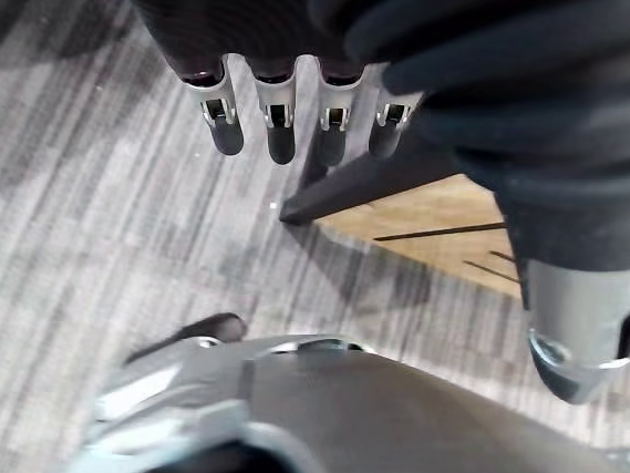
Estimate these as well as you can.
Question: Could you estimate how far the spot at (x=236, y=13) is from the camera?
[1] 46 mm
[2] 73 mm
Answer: 2

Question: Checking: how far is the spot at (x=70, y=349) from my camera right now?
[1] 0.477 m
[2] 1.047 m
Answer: 1

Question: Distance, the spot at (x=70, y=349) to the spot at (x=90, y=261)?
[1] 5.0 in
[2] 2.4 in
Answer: 1

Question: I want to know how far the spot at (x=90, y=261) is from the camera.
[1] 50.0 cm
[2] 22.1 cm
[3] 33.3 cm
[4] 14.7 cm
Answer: 1

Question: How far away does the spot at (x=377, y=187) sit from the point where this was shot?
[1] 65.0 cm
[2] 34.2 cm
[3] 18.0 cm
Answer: 2

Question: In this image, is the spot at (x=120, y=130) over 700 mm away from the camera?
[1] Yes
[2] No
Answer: 2

